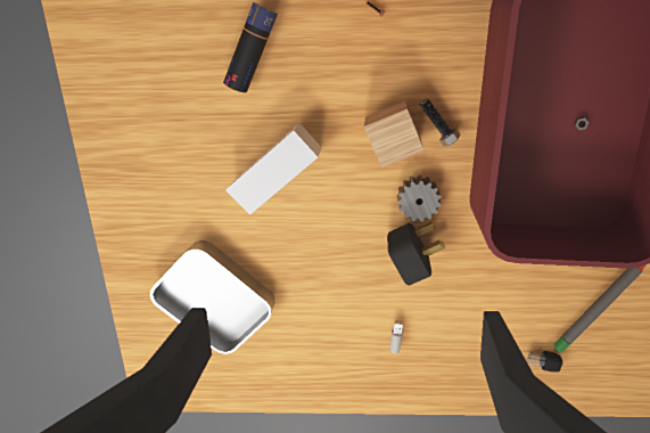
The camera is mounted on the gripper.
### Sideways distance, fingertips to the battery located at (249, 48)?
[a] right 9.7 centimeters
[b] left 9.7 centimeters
[b]

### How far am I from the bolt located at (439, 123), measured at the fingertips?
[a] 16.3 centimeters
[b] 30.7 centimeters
[b]

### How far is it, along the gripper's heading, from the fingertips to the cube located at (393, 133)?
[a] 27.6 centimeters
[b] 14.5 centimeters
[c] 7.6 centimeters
[a]

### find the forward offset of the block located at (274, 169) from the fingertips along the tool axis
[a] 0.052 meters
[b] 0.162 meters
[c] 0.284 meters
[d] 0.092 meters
[c]

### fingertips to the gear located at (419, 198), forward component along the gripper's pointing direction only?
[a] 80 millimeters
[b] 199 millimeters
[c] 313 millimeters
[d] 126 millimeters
[c]

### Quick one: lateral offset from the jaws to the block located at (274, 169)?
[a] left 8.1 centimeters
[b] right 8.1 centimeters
[a]

